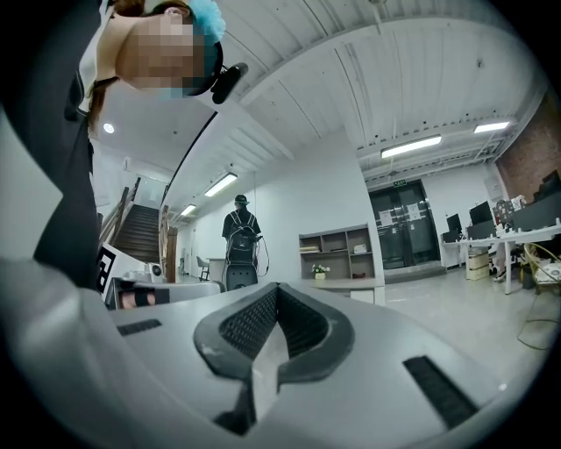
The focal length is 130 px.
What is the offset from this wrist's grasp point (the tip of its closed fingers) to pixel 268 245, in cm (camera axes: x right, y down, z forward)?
(-22.2, 36.8, 216.6)

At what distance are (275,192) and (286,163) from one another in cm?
58.4

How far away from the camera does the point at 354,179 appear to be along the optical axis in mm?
1566

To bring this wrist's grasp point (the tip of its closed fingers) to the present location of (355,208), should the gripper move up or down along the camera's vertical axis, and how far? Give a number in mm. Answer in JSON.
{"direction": "up", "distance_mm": 225}

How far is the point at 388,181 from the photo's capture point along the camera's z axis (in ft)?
9.717

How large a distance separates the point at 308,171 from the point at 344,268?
152.0 cm

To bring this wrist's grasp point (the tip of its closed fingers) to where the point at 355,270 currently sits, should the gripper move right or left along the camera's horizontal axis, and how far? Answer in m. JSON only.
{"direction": "right", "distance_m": 0.877}

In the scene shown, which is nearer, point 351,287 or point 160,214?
point 351,287

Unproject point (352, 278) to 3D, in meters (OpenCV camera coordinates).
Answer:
(0.809, 0.644, 1.328)

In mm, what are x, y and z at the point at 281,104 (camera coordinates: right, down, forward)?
(1, -1573, 1424)

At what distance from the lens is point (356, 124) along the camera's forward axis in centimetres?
168.0

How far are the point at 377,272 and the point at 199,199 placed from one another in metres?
4.847

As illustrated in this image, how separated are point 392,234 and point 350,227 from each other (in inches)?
114.07

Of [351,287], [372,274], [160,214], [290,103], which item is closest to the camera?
[351,287]

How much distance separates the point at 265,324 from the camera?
0.254ft

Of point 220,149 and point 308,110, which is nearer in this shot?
point 308,110

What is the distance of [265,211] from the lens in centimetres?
245.4

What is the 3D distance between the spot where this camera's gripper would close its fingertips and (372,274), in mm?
1640

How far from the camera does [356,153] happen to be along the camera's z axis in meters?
2.246

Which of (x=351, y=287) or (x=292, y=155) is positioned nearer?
(x=351, y=287)

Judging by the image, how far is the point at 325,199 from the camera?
1778 millimetres

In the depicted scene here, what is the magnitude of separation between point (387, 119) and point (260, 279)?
11.476 ft

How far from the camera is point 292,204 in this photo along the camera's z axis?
210.6 cm

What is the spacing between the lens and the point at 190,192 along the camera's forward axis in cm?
342.3

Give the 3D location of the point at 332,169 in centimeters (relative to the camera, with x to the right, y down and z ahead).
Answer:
(73.9, -76.0, 177.0)

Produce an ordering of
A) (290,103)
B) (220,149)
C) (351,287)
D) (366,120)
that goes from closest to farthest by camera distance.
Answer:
(351,287), (290,103), (366,120), (220,149)

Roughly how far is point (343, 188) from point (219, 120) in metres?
1.871
